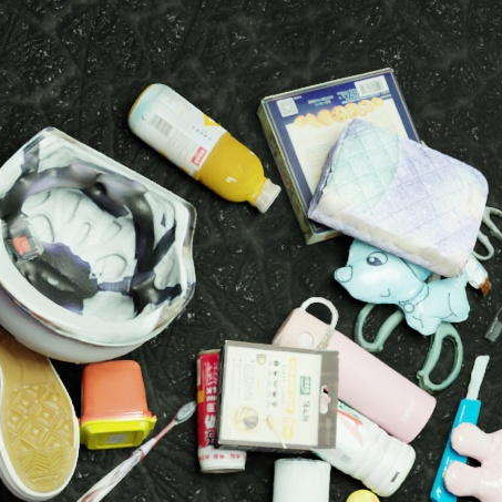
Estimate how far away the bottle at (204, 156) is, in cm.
118.4
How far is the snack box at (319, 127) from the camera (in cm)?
125.1
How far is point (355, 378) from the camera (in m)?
1.15
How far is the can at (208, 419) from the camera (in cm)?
113.7
